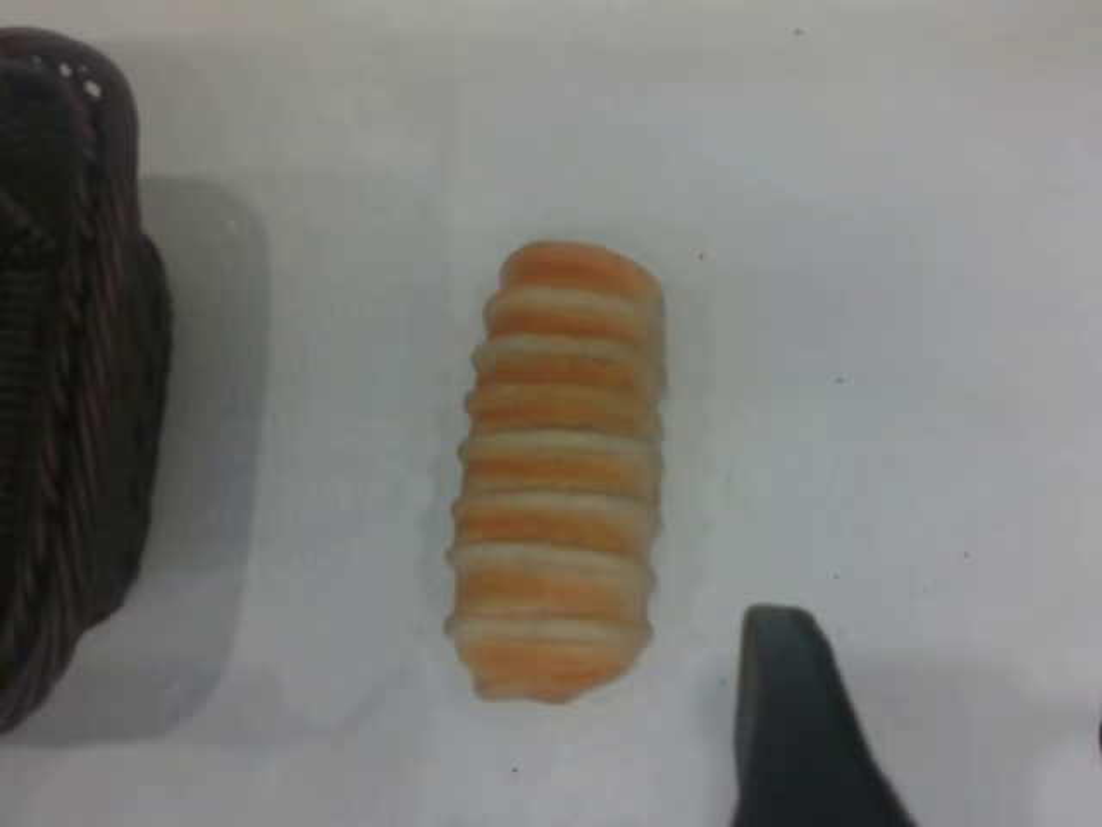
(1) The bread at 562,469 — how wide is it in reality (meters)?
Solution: That'd be about 0.061 meters.
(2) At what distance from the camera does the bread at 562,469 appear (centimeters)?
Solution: Around 30.8 centimeters.
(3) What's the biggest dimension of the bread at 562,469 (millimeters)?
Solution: It measures roughly 142 millimeters.
